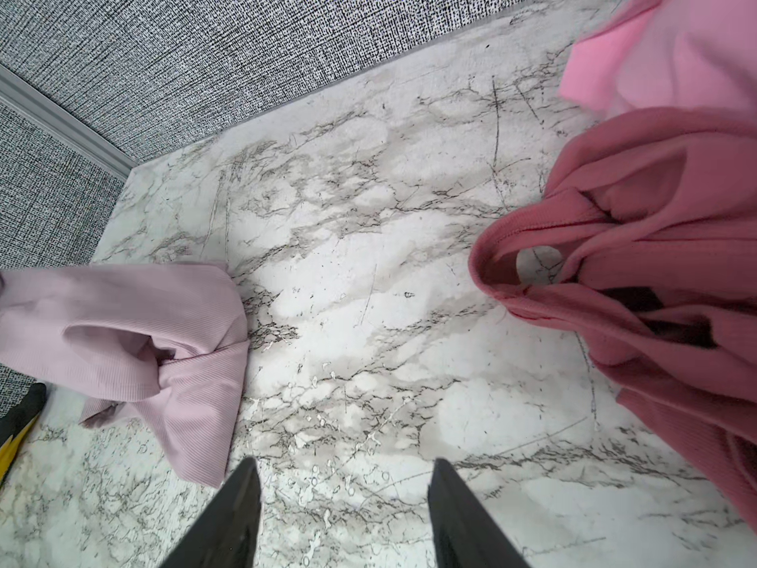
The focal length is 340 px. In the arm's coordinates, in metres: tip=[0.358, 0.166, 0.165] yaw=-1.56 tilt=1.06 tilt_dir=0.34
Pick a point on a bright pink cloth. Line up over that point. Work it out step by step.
Bright pink cloth: pixel (743, 59)
Going straight down, the gripper lands at: (464, 481)
Gap right in the picture ~ 0.163 m
Gap up in the picture ~ 0.144 m
Picture right, in the arm's axes = (cos(yaw), sin(yaw)) = (cos(-1.56), sin(-1.56)) = (0.011, -1.000)
Picture up, in the arm's axes = (-sin(yaw), cos(yaw)) = (1.000, 0.011)
Move = gap right * picture right + gap up * picture up = 0.163 * (0.011, -1.000) + 0.144 * (1.000, 0.011) = (0.146, -0.161) m
Goal = tip + move = (0.358, 0.166) + (0.146, -0.161) = (0.504, 0.005) m
Length of the move = sqrt(0.146**2 + (-0.161)**2) = 0.217 m
Lined up before the move (within 0.02 m)? 0.217 >= 0.02, so no
